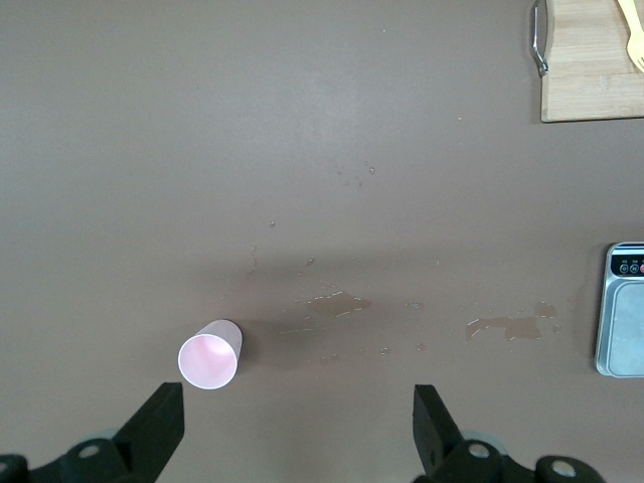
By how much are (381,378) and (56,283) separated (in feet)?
1.643

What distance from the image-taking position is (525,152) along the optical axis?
53.6 centimetres

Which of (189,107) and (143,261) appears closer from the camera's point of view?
(189,107)

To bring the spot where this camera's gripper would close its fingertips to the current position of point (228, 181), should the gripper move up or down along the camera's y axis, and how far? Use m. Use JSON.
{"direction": "up", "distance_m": 0.151}

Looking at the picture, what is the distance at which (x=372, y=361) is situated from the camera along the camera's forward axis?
23.23 inches

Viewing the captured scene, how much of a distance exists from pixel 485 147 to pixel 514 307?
239mm

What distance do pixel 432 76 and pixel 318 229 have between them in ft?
0.838

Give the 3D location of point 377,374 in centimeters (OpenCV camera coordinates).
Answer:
(8.0, 19.7, 59.4)

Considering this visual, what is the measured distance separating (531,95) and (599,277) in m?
0.283

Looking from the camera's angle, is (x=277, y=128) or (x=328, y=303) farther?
(x=328, y=303)

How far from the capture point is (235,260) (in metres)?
0.559

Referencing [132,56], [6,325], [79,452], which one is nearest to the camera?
[79,452]

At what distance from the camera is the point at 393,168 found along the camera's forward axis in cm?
53.8

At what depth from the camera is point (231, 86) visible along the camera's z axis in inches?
20.29

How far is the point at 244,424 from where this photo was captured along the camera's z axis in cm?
60.7

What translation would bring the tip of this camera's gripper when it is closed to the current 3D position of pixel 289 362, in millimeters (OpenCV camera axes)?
(-44, 114, 425)

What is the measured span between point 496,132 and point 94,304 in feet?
2.047

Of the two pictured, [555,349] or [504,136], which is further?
[555,349]

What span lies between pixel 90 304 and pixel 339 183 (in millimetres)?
405

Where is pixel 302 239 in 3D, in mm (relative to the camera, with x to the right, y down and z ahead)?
(-32, -8, 555)

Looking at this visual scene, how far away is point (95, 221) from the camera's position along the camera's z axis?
21.52 inches

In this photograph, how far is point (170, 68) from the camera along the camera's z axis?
0.510 m

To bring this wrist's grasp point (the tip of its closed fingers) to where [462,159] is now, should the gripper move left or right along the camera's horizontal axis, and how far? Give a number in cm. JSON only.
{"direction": "right", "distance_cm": 20.0}

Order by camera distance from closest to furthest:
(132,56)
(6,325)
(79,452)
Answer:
(79,452), (132,56), (6,325)

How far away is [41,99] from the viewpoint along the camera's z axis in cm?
51.6

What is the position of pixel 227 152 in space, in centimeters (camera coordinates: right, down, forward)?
(-13.2, -12.7, 53.1)

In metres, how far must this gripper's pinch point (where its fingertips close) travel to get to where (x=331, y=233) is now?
0.398
